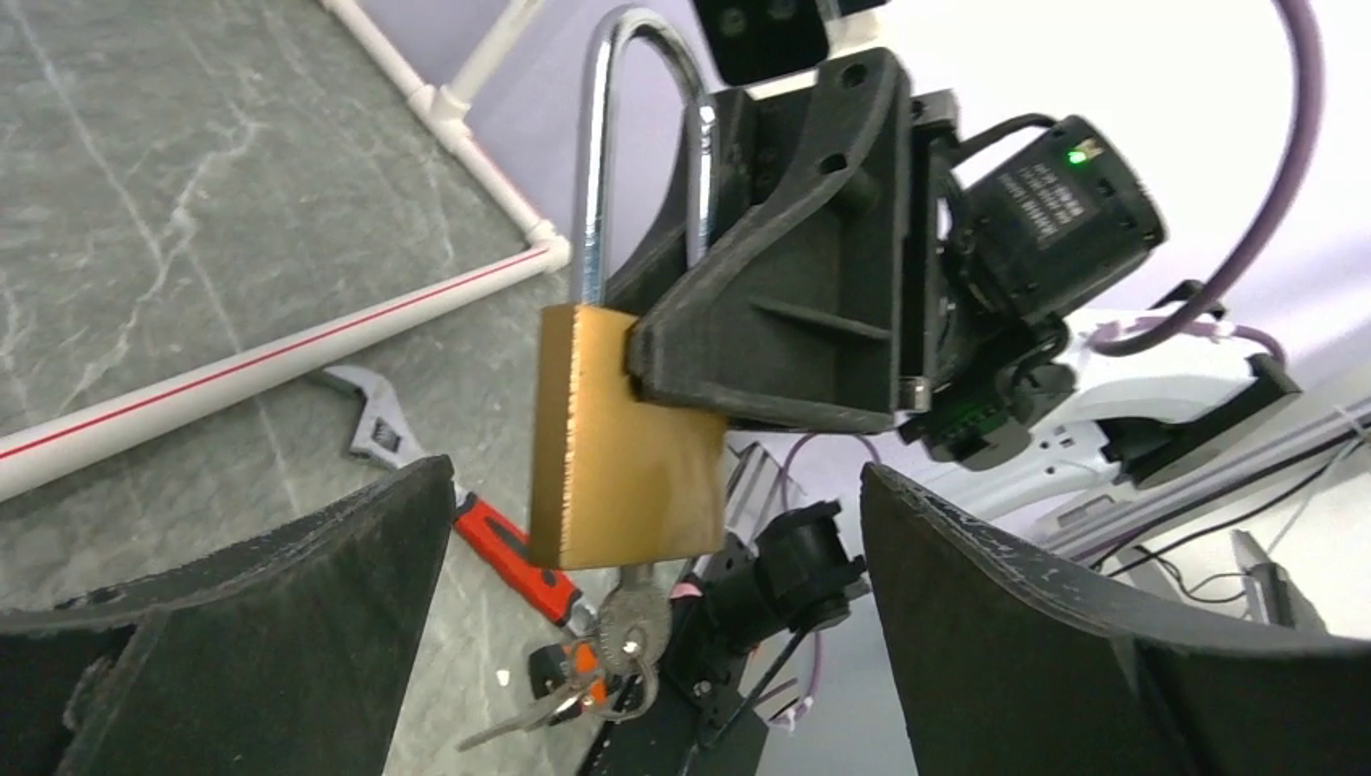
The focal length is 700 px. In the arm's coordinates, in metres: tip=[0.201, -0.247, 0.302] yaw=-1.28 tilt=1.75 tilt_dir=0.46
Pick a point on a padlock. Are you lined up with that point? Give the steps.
Padlock: pixel (626, 501)
Going straight down, the gripper lands at: (655, 474)
Offset right in the image: about -0.011 m
Offset up in the image: about -0.021 m
Image right, in the arm's axes = (cos(yaw), sin(yaw)) = (cos(-1.28), sin(-1.28)) = (0.287, -0.958)
Image up, in the arm's axes = (-sin(yaw), cos(yaw)) = (0.958, 0.287)
Move = offset right * image right + offset up * image up = -0.011 * (0.287, -0.958) + (-0.021) * (0.958, 0.287) = (-0.023, 0.005) m
Goal = tip + move = (0.201, -0.247) + (-0.023, 0.005) = (0.178, -0.242) m
Length of the move = sqrt((-0.023)^2 + 0.005^2) = 0.024 m
Lined up (within 0.02 m)? 0.024 >= 0.02, so no
